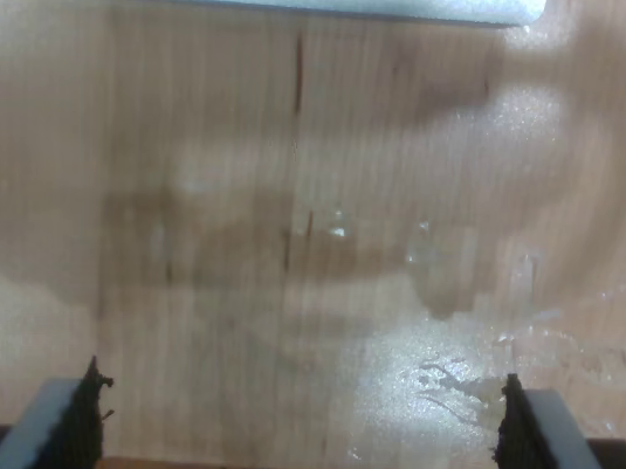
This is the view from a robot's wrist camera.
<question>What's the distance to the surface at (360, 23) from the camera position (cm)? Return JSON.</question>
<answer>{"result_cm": 15}</answer>
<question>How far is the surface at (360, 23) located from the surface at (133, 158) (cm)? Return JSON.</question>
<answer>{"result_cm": 6}</answer>
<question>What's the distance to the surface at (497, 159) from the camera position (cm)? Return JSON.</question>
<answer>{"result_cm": 16}</answer>
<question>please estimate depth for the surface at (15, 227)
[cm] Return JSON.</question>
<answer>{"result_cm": 16}</answer>
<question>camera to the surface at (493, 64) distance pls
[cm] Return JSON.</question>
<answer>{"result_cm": 16}</answer>
